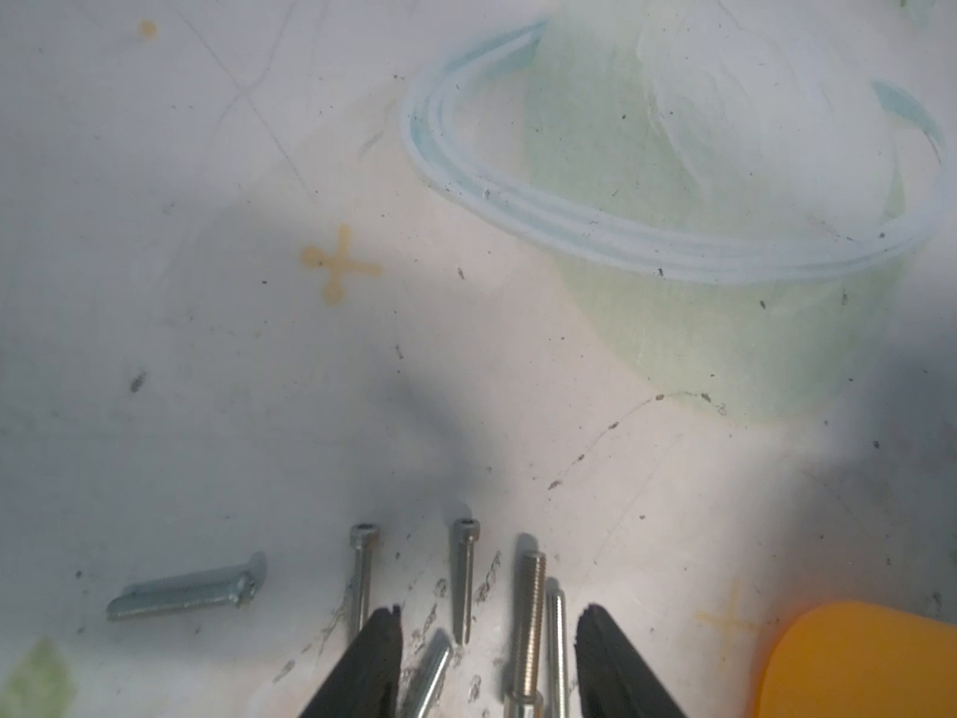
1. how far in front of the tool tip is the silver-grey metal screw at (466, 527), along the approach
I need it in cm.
Approximately 3.3 centimeters.
